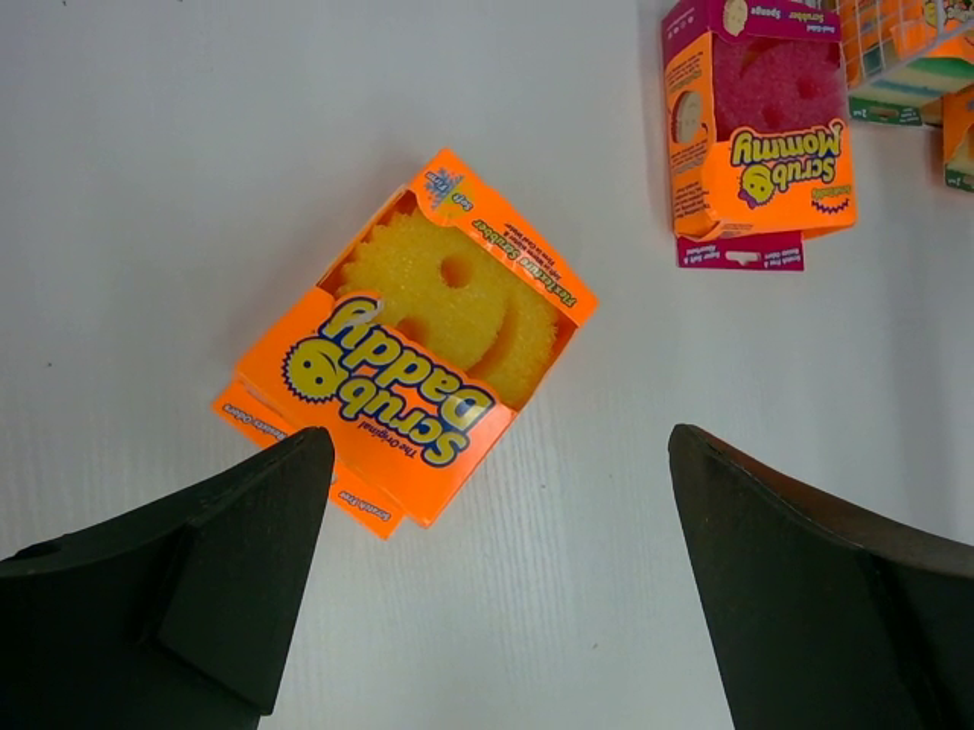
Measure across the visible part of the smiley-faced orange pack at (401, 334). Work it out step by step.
Actual size ≈ 10.2 cm
Edges: (324, 274), (511, 420)
Apparent size = sqrt((511 - 324)^2 + (420 - 274)^2) = 237 px
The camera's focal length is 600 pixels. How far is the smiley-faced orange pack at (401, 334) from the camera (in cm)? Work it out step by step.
Distance = focal length * actual size / apparent size = 600 * 10.2 / 237 = 25.8 cm
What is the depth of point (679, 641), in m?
0.343
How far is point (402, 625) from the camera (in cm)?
28.7
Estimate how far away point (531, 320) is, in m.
0.276
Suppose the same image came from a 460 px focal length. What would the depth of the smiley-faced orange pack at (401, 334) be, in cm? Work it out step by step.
Distance = focal length * actual size / apparent size = 460 * 10.2 / 237 = 19.8 cm
